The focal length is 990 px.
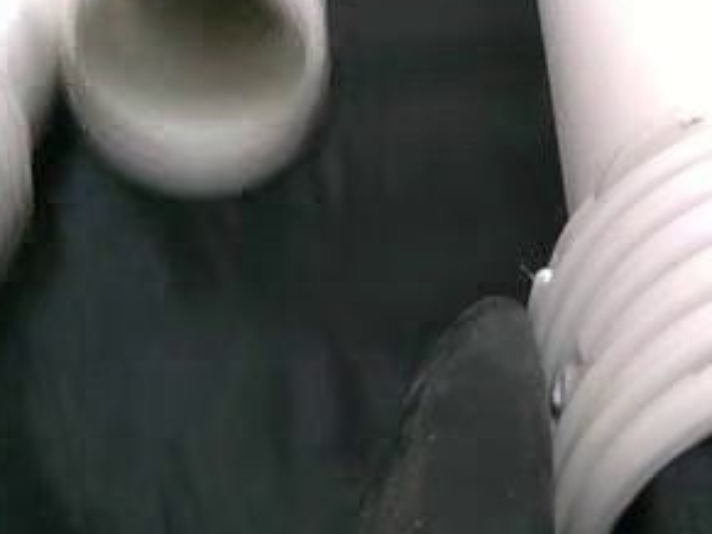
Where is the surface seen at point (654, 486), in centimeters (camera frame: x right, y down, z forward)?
(1.9, 1.4, 6.2)

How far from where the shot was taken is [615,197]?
3.26 inches

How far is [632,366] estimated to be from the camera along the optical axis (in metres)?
0.07

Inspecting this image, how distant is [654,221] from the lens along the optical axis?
2.93 inches

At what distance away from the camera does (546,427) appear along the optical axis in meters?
0.07

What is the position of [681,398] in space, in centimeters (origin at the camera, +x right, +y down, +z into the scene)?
(2.1, 0.8, 6.1)

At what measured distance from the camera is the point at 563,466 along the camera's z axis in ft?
0.23

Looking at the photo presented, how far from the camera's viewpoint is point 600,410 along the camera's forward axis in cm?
6.7

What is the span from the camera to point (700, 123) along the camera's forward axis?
0.277 ft

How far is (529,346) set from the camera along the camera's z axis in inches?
2.85

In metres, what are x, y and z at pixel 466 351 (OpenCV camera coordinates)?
(0.008, 0.006, 0.071)

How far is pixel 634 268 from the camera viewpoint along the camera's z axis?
0.237 feet
